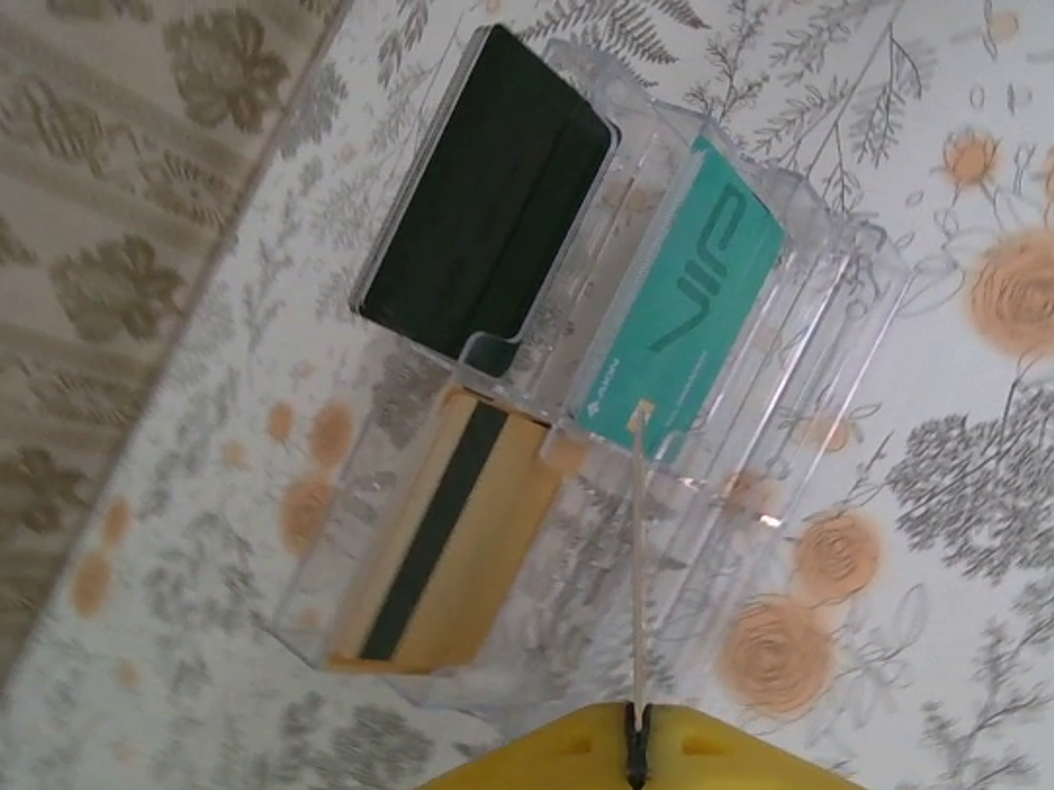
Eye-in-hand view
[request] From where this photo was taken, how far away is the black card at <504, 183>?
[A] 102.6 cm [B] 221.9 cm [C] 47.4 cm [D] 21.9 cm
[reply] [D]
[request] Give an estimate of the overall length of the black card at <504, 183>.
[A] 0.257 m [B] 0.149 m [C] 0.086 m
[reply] [C]
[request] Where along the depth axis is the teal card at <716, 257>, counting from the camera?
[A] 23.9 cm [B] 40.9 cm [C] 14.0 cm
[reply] [A]
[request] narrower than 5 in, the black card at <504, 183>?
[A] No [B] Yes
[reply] [B]
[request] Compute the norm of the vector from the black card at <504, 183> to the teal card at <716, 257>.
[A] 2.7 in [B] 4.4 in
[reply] [A]
